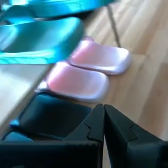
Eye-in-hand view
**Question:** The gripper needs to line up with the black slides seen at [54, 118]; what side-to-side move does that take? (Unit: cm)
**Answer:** Roughly 9.3 cm left.

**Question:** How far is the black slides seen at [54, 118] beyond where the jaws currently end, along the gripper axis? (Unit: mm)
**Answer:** Something like 185 mm.

